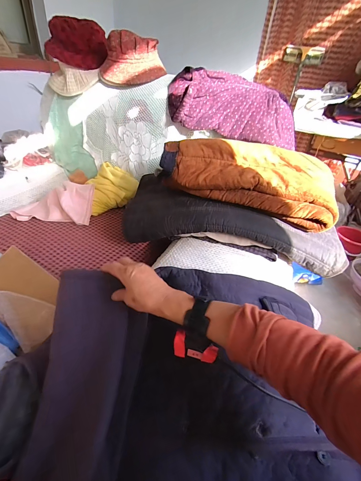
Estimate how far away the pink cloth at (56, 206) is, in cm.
87.9
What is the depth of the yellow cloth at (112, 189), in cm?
95.8
